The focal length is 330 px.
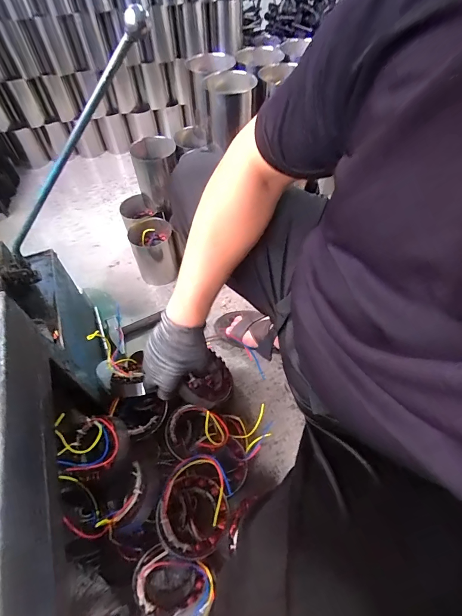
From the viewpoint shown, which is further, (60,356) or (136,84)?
(136,84)

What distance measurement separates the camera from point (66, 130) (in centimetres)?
137.8

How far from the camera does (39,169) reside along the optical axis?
1.428 metres

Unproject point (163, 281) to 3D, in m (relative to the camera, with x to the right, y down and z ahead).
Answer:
(-0.206, -0.081, 1.022)

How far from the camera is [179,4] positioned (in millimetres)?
1104

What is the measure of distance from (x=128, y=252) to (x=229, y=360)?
20.16 inches

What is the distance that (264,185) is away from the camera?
1.363ft

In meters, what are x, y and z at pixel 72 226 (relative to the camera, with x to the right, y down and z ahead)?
(-0.545, -0.280, 1.145)

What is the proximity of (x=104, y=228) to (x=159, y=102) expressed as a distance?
24.36 inches

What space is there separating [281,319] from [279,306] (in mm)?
18

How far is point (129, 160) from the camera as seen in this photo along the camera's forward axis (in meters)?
1.414

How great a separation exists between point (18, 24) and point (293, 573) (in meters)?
1.442

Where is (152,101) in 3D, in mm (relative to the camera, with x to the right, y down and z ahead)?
(-317, -836, 1348)

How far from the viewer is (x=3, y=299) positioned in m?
0.436

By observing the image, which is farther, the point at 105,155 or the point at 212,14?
the point at 105,155

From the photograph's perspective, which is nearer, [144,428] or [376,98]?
[376,98]

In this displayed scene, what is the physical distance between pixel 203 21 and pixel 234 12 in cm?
11.3

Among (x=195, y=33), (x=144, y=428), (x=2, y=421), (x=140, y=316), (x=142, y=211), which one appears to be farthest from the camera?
(x=195, y=33)

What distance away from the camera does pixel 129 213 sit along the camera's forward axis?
1.047 meters

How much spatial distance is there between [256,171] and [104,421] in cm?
49.5

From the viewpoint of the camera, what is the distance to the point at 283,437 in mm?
748

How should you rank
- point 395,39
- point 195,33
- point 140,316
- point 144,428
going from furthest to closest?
point 195,33
point 140,316
point 144,428
point 395,39

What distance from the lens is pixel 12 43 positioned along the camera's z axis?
1053 mm
